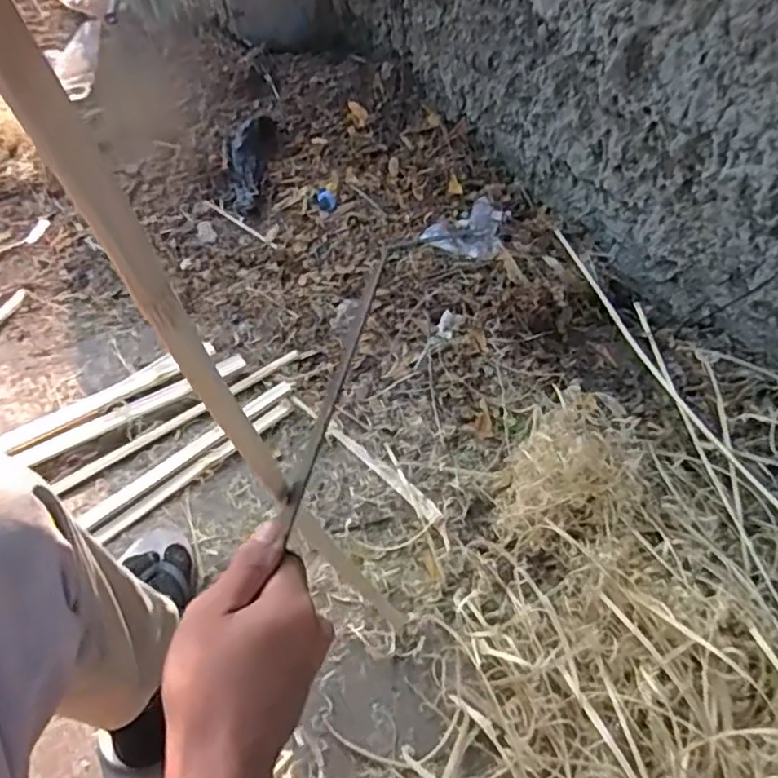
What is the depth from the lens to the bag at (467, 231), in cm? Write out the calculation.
Opposite edges: (418, 237), (500, 237)
True size across the view ≈ 13.8 cm
Size in the image = 500 - 418 = 82 px
Focal length ≈ 640 px
Distance from the camera = focal length * true size / size in the image = 640 * 13.8 / 82 = 107.7 cm
